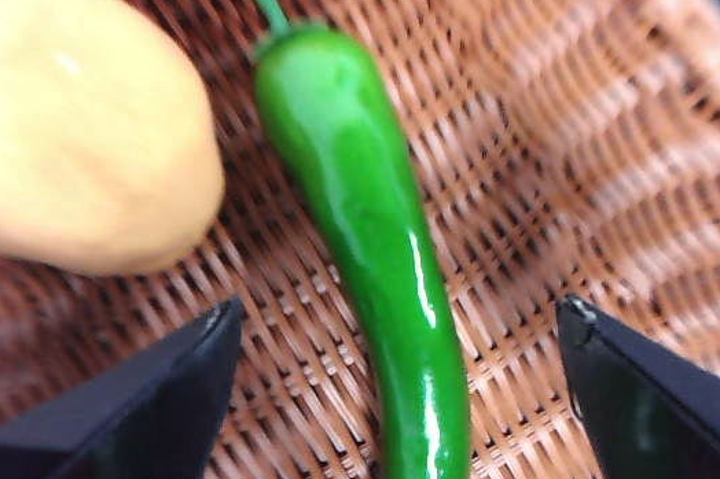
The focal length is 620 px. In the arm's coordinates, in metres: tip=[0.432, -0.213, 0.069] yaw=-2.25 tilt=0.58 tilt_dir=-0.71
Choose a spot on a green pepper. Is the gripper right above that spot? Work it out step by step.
Green pepper: at (371, 275)
Where the gripper would land: (400, 319)
Error right in the picture: about -0.007 m
Error up in the picture: about 0.010 m
Picture right, in the arm's axes = (cos(yaw), sin(yaw)) = (cos(-2.25), sin(-2.25)) = (-0.628, -0.778)
Picture up, in the arm's axes = (-sin(yaw), cos(yaw)) = (0.778, -0.628)
Move = error right * picture right + error up * picture up = -0.007 * (-0.628, -0.778) + 0.010 * (0.778, -0.628) = (0.012, -0.001) m
New position = tip + move = (0.432, -0.213) + (0.012, -0.001) = (0.444, -0.214) m
Distance to move = sqrt(0.012^2 + (-0.001)^2) = 0.012 m
Lined up (within 0.02 m)? 0.012 < 0.02, so yes
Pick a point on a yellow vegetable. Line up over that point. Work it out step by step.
Yellow vegetable: at (69, 124)
Where the gripper would land: (400, 319)
Error right in the picture: about -0.066 m
Error up in the picture: about 0.038 m
Picture right, in the arm's axes = (cos(yaw), sin(yaw)) = (cos(-2.25), sin(-2.25)) = (-0.628, -0.778)
Picture up, in the arm's axes = (-sin(yaw), cos(yaw)) = (0.778, -0.628)
Move = error right * picture right + error up * picture up = -0.066 * (-0.628, -0.778) + 0.038 * (0.778, -0.628) = (0.071, 0.027) m
New position = tip + move = (0.432, -0.213) + (0.071, 0.027) = (0.503, -0.186) m
Distance to move = sqrt(0.071^2 + 0.027^2) = 0.076 m
Lined up already (within 0.02 m)? 0.076 >= 0.02, so no
